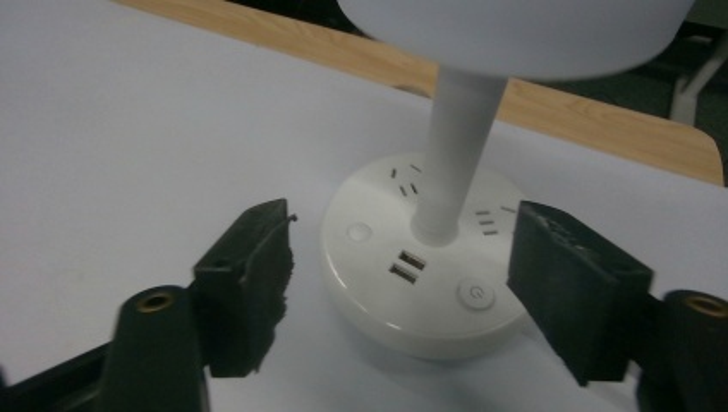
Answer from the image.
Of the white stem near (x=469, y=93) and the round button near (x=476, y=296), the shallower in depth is the white stem.
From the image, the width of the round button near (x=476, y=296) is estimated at 0.6 inches.
